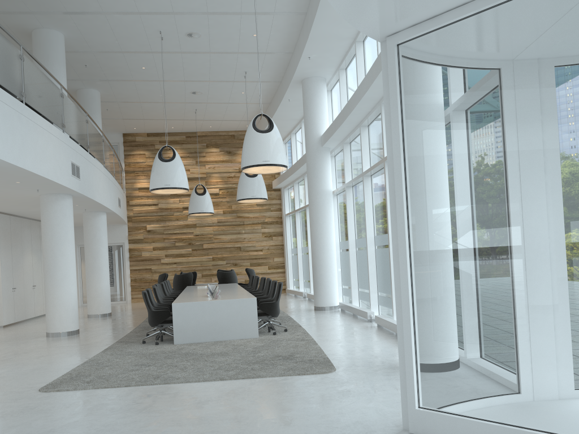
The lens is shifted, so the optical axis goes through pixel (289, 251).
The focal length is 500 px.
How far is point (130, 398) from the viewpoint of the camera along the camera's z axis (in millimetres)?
5427

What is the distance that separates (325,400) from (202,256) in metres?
15.7

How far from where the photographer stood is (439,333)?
3.75 metres

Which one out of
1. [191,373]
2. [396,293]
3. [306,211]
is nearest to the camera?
[396,293]

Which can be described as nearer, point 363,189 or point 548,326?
point 548,326

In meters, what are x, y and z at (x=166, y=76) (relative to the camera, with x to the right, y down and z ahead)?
(-3.44, -4.92, 14.02)

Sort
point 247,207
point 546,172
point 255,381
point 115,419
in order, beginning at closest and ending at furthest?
1. point 546,172
2. point 115,419
3. point 255,381
4. point 247,207

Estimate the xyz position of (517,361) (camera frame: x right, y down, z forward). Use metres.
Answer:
(1.52, 0.73, 3.35)

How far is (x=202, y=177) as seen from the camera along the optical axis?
66.0ft

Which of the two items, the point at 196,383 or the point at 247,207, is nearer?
the point at 196,383

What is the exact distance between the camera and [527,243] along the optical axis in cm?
328

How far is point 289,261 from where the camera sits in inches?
795

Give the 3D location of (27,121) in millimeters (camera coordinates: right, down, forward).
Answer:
(-4338, -2157, 8317)

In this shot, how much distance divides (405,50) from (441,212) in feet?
4.29

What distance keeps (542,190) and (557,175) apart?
0.12m

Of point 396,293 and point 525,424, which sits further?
point 396,293

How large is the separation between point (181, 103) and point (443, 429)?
49.1 feet

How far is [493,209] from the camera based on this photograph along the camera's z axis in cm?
343

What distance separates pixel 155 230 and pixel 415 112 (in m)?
17.2

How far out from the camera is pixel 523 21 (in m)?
3.26

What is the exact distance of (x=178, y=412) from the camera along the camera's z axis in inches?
190

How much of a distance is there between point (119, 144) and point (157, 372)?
1530 cm

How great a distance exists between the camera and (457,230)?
11.9 feet
